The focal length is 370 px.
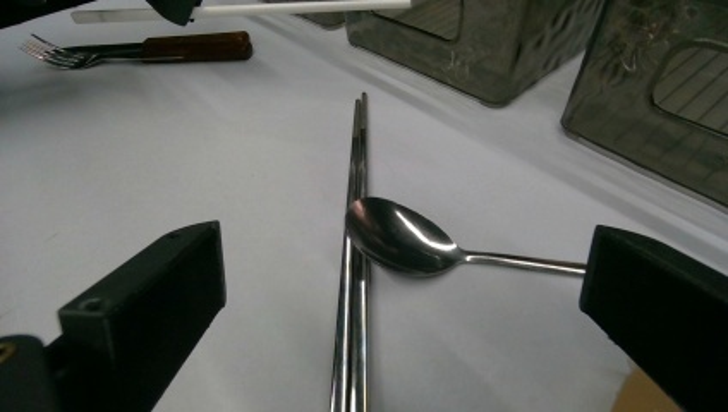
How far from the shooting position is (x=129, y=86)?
0.298 m

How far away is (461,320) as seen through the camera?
0.142 m

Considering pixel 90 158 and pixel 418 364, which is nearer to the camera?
pixel 418 364

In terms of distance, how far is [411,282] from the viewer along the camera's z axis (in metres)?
0.155

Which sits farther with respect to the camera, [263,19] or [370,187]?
[263,19]

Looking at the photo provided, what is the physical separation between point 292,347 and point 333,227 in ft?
0.192

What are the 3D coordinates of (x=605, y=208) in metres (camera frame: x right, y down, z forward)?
(0.110, 0.001, 0.169)

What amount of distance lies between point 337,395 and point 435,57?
0.203 m

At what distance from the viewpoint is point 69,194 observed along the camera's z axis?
0.218m

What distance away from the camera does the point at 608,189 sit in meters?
0.176

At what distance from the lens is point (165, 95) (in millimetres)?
282

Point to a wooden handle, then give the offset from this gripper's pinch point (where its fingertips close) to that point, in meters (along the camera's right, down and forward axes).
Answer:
(146, 48), offset (-0.193, -0.140, 0.203)

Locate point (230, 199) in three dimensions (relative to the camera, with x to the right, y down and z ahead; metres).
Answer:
(-0.071, -0.003, 0.199)

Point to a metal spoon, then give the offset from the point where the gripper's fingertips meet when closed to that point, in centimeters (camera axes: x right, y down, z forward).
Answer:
(404,237), offset (0.8, 0.7, 4.2)

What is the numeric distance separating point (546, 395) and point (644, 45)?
14.4 centimetres

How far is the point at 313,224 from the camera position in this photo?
182mm

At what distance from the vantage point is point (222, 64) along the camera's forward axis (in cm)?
30.4

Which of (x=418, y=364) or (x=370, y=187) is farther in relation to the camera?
(x=370, y=187)

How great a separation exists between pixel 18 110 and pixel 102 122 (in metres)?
0.087
